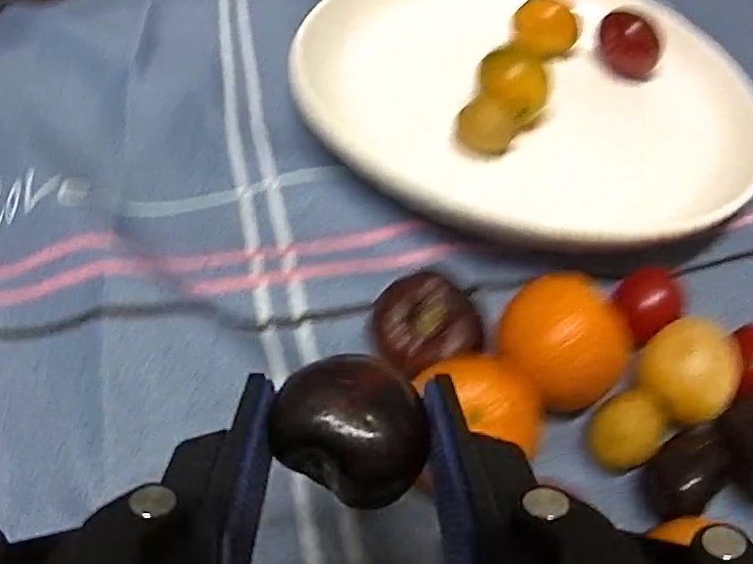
direction to move the red fruit at (647,297) to reach the dark purple wrinkled fruit at (348,425), left or right: left
To place the dark purple wrinkled fruit at (348,425) at the yellow fruit at (690,364), the robot would have to move it horizontally to the right in the image.
To reach the horizontal middle of the picture, the white plate at (626,160) must slide left.
In distance from the camera, the dark purple wrinkled fruit at (348,425) compared with the red fruit at (647,297) is closer.
Relative to the white plate at (626,160), the yellow fruit at (690,364) in camera depth is closer.
